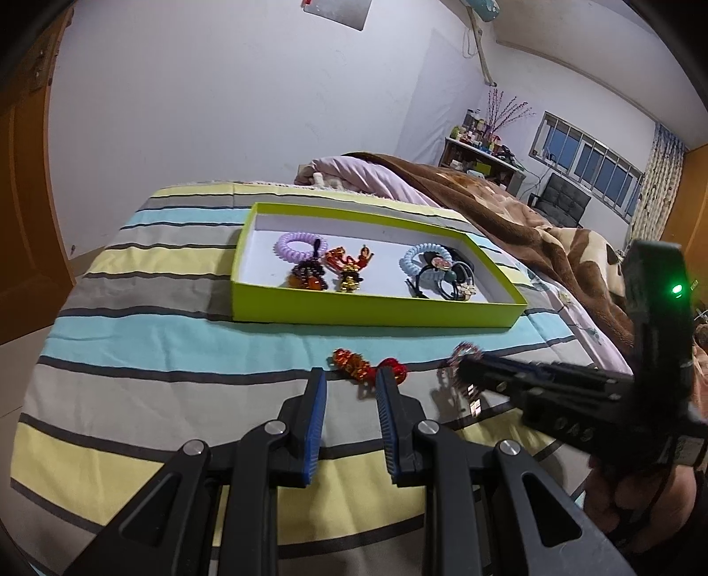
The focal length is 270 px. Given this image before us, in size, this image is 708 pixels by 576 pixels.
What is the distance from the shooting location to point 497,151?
194.8cm

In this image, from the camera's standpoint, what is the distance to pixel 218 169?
1.064 m

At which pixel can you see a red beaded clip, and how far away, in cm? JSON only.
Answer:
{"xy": [367, 368], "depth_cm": 17.5}

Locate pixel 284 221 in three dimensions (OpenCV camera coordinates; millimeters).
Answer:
(-74, -94, 293)

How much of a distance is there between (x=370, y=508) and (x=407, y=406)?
0.235 ft

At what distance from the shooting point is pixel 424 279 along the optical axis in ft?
0.917

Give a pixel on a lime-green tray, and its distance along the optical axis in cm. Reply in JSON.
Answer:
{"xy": [372, 310], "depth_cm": 20.0}

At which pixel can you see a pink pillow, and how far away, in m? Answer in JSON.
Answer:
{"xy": [354, 173], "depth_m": 0.663}

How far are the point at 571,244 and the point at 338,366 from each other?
917mm

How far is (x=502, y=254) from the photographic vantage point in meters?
0.427

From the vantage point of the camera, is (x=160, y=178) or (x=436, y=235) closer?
(x=436, y=235)

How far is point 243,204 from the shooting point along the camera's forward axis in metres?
0.336

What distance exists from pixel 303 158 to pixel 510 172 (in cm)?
177.4

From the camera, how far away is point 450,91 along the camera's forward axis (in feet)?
5.414

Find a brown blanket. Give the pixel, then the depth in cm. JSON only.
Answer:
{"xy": [531, 222], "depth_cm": 93.5}

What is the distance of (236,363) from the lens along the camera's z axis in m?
0.160

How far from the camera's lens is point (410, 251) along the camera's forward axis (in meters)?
0.299

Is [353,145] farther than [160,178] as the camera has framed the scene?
Yes

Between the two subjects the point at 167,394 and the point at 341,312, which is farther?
the point at 341,312

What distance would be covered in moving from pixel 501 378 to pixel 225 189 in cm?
42.6

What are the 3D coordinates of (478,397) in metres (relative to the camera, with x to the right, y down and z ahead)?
(0.091, 0.065, 0.168)
